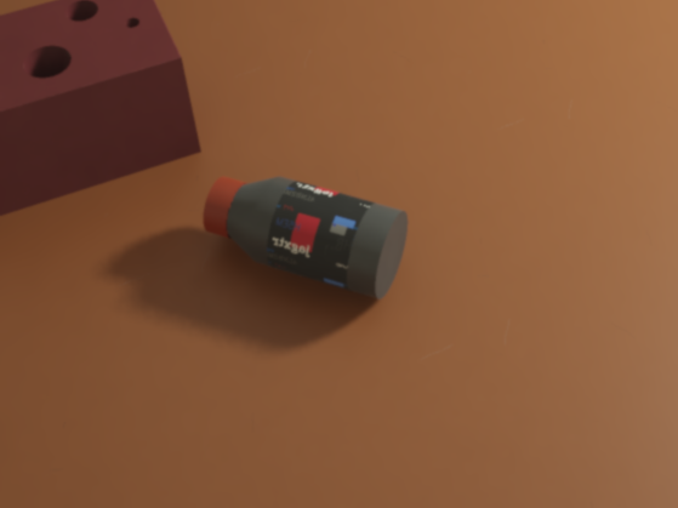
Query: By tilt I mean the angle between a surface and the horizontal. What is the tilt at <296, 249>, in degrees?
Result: 63
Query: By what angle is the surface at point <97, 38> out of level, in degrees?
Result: 0
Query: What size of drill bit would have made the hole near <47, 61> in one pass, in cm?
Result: 2.5
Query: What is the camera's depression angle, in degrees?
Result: 52
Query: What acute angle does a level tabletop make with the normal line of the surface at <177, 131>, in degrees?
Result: 0
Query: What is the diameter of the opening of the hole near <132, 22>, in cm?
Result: 0.8
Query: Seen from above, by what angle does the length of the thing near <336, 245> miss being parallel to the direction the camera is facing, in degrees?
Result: 64
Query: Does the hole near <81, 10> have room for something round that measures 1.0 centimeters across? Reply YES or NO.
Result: YES
